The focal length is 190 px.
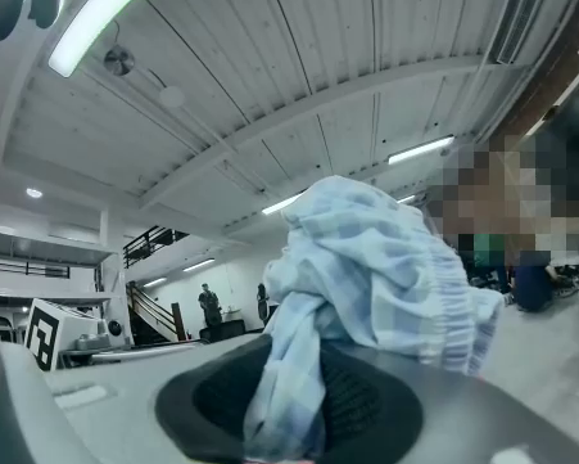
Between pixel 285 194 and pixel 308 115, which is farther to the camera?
pixel 285 194

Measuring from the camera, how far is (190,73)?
1.318 meters

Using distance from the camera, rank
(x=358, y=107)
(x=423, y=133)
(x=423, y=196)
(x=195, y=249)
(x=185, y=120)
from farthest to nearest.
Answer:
(x=423, y=196) → (x=195, y=249) → (x=423, y=133) → (x=358, y=107) → (x=185, y=120)

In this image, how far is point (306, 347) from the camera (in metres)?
0.090

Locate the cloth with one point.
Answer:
(370, 278)

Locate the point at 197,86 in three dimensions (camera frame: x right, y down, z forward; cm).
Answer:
(-84.2, -132.6, 145.4)

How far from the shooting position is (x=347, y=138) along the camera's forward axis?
268.2cm

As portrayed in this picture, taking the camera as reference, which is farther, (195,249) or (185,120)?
(195,249)

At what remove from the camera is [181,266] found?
4676 mm

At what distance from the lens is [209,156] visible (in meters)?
2.125

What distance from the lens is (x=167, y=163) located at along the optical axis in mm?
2153

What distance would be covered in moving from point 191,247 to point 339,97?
424.2 centimetres

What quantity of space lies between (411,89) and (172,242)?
5556 mm

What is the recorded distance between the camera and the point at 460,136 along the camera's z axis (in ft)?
9.853

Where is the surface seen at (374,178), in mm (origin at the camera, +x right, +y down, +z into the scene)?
(1836, -1188, 3953)

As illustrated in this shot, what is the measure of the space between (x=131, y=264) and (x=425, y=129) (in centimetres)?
755.5

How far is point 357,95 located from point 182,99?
65.50 inches

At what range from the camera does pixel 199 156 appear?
7.132 ft
